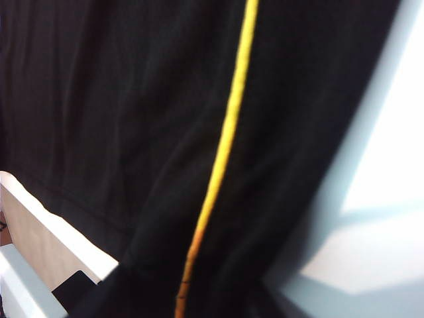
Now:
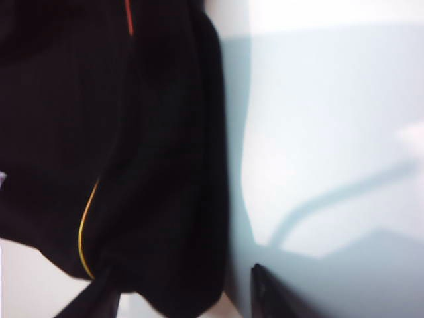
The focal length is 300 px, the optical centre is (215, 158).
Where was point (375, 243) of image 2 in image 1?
out of view
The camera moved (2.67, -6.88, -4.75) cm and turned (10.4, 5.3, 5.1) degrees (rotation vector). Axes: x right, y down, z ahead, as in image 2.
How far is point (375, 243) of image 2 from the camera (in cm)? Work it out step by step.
In image 1: out of view, so can't triangulate
Depth by eye ≈ 8.3 cm
